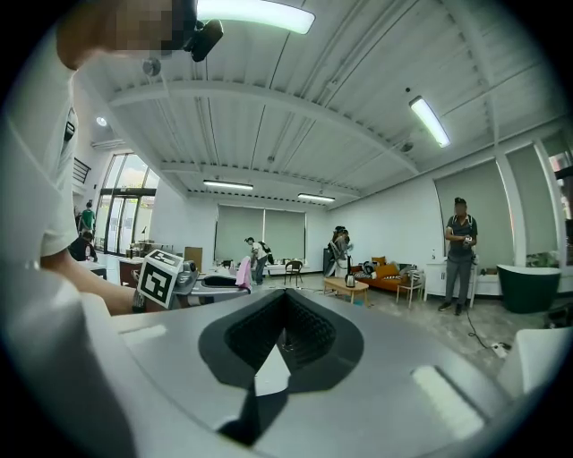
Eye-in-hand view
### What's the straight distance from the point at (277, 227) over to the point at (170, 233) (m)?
3.90m

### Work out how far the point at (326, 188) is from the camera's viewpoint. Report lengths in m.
3.65m

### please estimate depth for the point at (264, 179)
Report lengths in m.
3.11m

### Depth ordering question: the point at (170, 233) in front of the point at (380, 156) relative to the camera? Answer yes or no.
no

